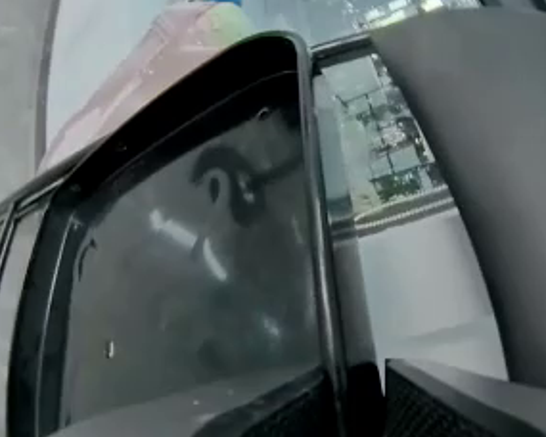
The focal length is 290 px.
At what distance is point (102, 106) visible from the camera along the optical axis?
0.46 meters

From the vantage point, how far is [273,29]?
2.134 ft

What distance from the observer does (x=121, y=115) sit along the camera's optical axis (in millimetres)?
437

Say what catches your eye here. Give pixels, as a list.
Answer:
- folding chair (313, 200)

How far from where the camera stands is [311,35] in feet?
2.18

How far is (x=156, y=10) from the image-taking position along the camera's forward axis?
1.744 ft

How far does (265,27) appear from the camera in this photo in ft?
2.07

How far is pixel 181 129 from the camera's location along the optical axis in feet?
0.67

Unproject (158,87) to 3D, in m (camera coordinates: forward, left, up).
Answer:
(0.400, 0.170, 0.182)

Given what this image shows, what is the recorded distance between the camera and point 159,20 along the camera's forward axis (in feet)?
1.24

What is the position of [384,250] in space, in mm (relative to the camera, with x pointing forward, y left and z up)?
(249, -100, -30)
